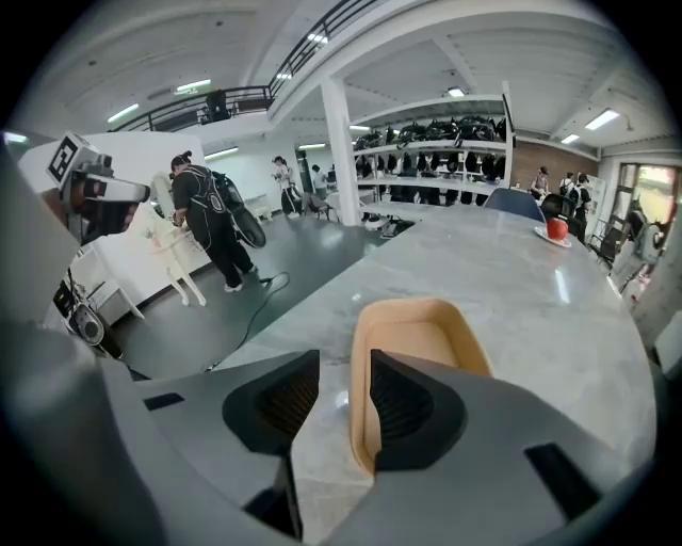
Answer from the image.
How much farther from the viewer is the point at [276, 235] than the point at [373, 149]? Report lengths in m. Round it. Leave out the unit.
1.4
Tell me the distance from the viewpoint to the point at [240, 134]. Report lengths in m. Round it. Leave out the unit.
2.8
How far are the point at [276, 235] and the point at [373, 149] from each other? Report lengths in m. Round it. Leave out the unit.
2.4
